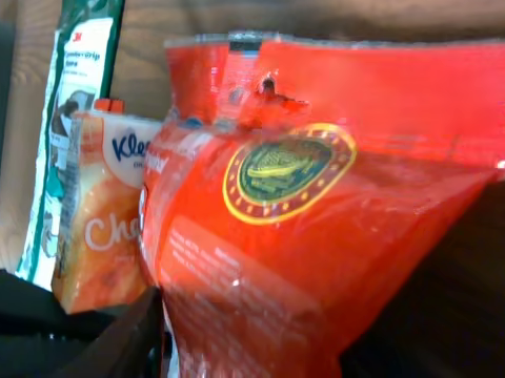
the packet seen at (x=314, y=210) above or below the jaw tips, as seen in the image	above
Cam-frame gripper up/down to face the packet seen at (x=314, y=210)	up
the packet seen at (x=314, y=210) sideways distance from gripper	1.9 cm right
